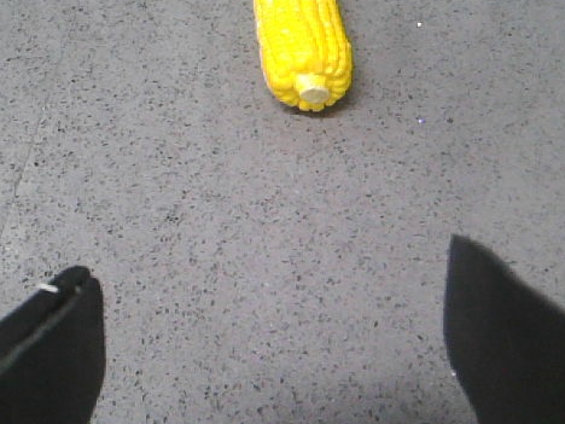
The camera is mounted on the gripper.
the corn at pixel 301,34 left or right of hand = right
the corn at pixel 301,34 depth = 31.8 centimetres
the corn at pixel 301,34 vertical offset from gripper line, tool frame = 1.3 centimetres up
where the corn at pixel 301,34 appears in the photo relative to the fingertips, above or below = above
